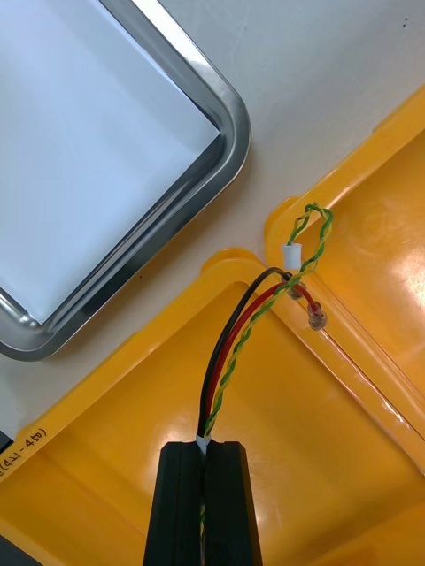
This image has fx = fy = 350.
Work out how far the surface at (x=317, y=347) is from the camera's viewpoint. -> Around 221 millimeters.
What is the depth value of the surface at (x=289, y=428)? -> Around 317 millimeters.
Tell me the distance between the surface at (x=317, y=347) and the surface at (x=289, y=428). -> Around 133 millimeters.
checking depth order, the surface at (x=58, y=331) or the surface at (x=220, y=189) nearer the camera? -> The surface at (x=220, y=189).
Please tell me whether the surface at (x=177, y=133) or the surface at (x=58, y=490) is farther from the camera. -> The surface at (x=58, y=490).
